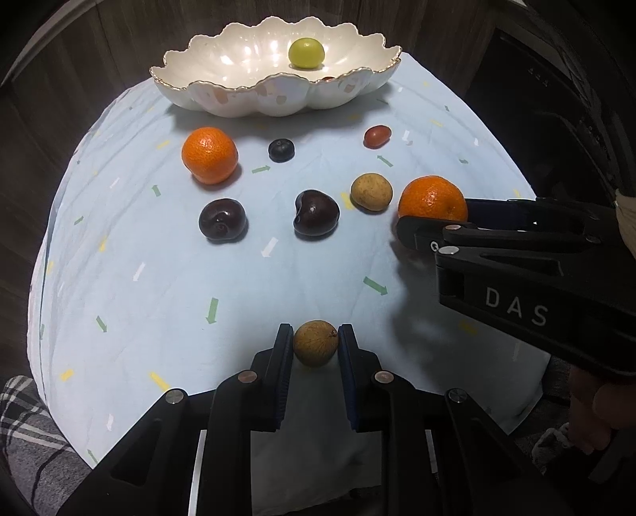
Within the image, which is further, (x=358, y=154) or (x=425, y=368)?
(x=358, y=154)

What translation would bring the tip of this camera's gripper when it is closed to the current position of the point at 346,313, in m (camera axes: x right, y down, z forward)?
(0.018, -0.010, 0.005)

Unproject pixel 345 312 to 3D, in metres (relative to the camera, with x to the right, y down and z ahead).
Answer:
(0.017, 0.024, 0.136)

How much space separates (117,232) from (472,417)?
0.238 metres

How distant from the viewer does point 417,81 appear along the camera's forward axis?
25.4 cm

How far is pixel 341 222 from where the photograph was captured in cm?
15.9

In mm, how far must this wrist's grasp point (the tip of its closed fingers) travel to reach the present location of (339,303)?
22

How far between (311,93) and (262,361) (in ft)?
0.616

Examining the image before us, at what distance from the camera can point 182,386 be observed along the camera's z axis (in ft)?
0.372

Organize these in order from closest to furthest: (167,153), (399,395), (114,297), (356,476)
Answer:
1. (399,395)
2. (356,476)
3. (114,297)
4. (167,153)

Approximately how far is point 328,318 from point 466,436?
9.8cm

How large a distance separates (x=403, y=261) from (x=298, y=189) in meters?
0.089

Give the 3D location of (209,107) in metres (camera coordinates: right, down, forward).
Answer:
(-0.088, -0.135, 0.157)

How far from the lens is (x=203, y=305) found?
0.133 metres

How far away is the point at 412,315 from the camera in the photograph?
136 millimetres

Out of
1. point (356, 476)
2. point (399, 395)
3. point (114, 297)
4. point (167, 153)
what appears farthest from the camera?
point (167, 153)

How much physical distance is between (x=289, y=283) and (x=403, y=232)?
0.234ft

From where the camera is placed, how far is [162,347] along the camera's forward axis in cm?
12.1

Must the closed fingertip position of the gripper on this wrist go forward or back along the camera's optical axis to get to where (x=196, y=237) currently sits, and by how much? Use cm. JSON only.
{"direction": "forward", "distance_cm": 2.0}

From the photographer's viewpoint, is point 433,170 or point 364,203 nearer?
point 364,203

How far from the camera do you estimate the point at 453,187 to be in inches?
4.95

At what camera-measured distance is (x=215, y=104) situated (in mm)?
152

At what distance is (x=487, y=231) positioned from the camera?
7.3cm

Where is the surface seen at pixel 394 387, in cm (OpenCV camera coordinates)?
(2.5, 3.7, 6.8)

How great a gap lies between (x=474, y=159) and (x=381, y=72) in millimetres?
129

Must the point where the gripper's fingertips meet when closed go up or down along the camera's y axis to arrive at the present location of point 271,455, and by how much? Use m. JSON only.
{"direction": "down", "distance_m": 0.065}
